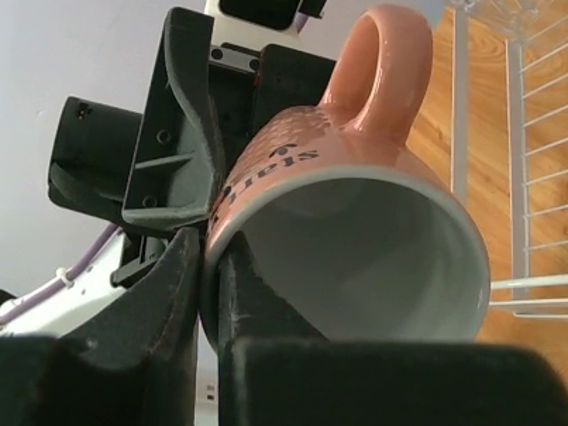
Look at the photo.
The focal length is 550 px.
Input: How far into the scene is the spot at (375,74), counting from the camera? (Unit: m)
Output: 0.146 m.
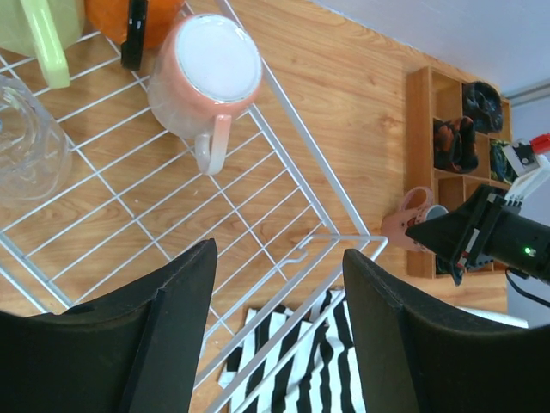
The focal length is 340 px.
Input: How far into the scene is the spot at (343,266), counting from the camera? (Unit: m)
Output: 0.143 m.
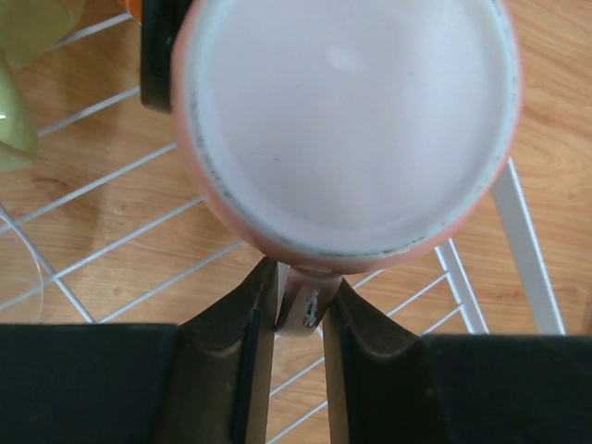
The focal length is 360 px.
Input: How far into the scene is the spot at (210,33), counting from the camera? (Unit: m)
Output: 0.067 m.
